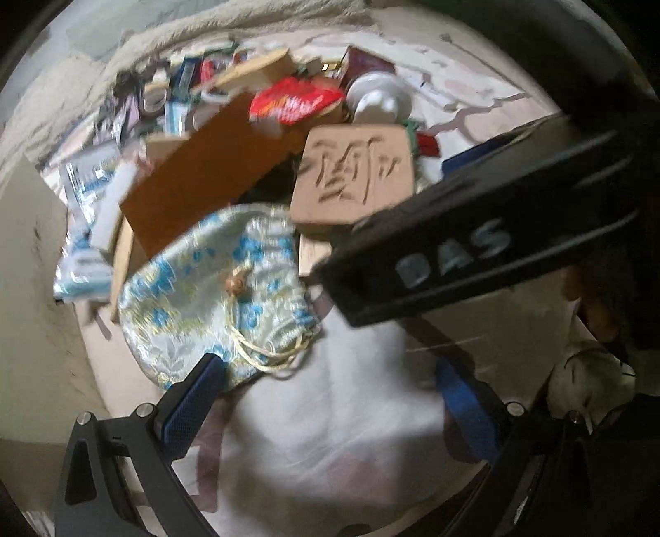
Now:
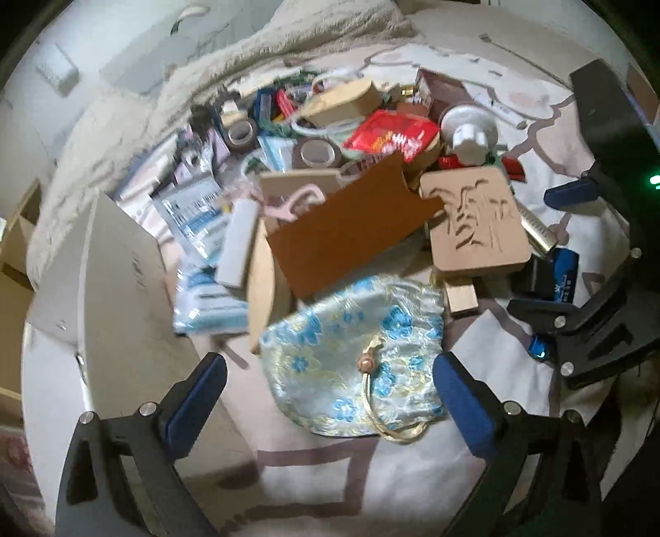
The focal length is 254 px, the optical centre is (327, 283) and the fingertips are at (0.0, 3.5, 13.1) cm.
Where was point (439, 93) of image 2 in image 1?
[360, 67]
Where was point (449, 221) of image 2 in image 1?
[321, 172]
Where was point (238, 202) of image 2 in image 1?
[121, 165]
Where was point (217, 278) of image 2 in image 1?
[91, 241]
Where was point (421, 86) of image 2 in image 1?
[344, 61]
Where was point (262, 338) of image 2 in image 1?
[119, 299]
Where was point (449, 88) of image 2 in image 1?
[374, 65]
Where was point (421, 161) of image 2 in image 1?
[310, 124]
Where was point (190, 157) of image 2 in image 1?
[107, 122]
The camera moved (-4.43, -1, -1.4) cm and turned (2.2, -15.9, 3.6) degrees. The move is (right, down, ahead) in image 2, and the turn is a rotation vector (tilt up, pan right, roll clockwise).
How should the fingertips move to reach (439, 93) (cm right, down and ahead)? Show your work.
In image 1: (360, 67)
Lens distortion: too large to triangulate
Estimated depth ≈ 17.1 cm
Right of the camera ≈ 10.6 cm
Down from the camera ≈ -17.8 cm
From the fingertips = (right, down, depth) - fingertips = (10.6, -17.8, 17.1) - (0.0, 3.5, 13.1) = (10.6, -21.3, 4.0) cm
If I closed now, would that point be between the fingertips? no
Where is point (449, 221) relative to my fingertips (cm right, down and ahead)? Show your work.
In image 1: (321, 172)
Lens distortion: too large to triangulate
Estimated depth ≈ 13.7 cm
Right of the camera ≈ 7.3 cm
Down from the camera ≈ -3.7 cm
From the fingertips = (right, down, depth) - fingertips = (7.3, -3.7, 13.7) - (0.0, 3.5, 13.1) = (7.3, -7.2, 0.6) cm
If I closed now, would that point be between the fingertips? no
